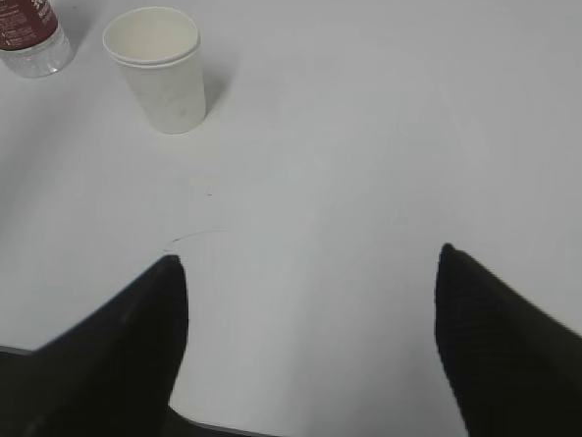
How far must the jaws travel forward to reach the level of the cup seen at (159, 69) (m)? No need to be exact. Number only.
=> 0.27
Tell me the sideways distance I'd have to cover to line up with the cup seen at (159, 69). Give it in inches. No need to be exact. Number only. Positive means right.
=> -4
